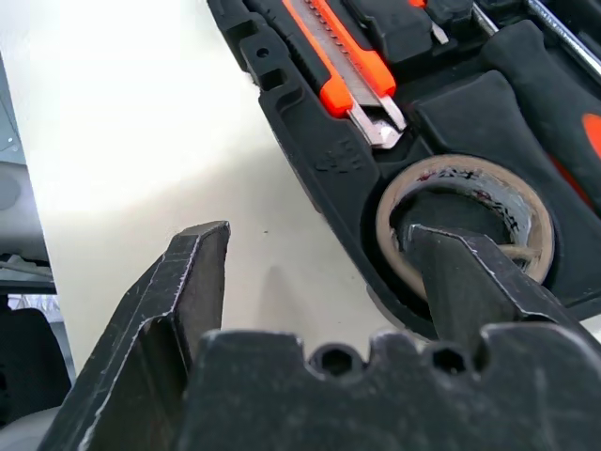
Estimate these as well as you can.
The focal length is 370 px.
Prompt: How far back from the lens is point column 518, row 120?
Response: Roughly 4.9 inches.

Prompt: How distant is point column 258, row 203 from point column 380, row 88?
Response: It comes to 2.5 inches.

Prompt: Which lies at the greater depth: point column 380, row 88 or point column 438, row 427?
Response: point column 380, row 88

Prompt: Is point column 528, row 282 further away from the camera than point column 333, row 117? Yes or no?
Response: No.

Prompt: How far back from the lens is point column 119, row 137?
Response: Maybe 6.5 inches.

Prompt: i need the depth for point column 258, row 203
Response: Looks like 5.8 inches.

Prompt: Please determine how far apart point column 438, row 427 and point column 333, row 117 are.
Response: That's roughly 4.2 inches.

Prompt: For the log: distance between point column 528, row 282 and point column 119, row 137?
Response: Around 6.4 inches.

